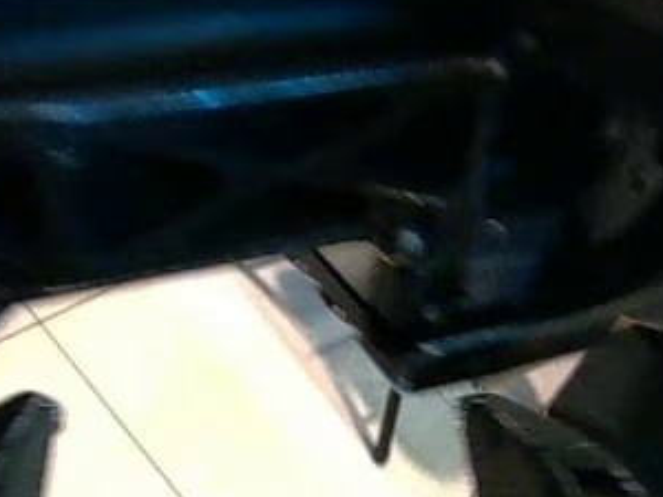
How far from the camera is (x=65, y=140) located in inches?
2.75

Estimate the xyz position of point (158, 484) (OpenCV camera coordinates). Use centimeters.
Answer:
(-19.0, 25.9, 96.0)

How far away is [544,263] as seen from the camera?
103 millimetres

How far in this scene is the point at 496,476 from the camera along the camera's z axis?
0.314ft

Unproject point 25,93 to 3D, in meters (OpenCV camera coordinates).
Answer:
(-0.024, -0.012, 0.068)

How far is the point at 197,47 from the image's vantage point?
0.073 m

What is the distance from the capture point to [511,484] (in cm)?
9.3

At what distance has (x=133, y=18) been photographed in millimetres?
72

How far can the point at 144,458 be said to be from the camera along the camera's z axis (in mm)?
970

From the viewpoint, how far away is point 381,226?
0.089 m

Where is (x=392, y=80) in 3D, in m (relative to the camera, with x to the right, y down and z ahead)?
(0.005, -0.014, 0.077)

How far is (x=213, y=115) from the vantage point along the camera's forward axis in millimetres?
73
